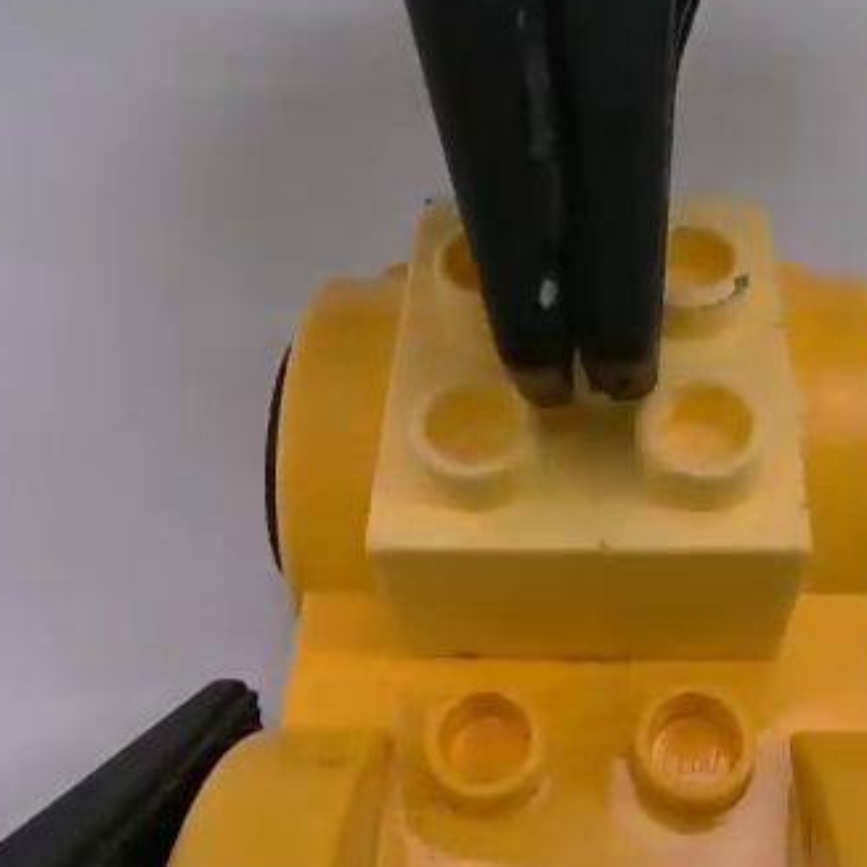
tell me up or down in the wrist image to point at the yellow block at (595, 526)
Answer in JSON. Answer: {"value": "up"}
